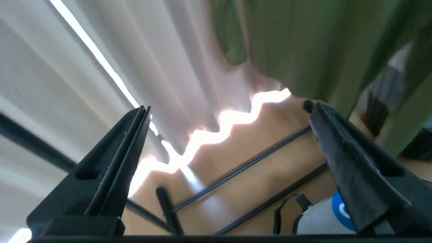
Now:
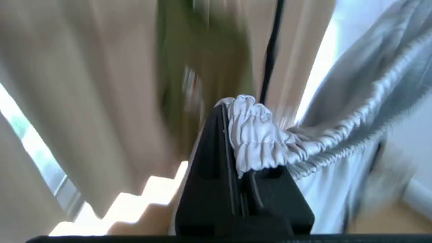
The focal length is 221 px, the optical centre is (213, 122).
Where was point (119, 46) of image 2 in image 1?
out of view
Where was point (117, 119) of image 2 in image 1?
[189, 29]
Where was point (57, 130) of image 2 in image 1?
[126, 51]
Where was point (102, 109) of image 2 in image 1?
[171, 15]
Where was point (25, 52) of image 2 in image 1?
out of view
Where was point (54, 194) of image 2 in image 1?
hidden
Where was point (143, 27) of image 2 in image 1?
out of view
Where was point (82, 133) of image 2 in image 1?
[153, 53]
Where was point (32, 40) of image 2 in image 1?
out of view
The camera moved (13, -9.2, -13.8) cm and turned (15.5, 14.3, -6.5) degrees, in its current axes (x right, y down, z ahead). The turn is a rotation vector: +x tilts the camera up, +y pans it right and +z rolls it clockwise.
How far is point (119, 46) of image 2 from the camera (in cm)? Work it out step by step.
In image 1: out of view, so can't triangulate
Estimated depth ≈ 63.9 cm
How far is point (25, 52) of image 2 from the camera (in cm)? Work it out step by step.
In image 1: out of view, so can't triangulate
Estimated depth ≈ 52.6 cm
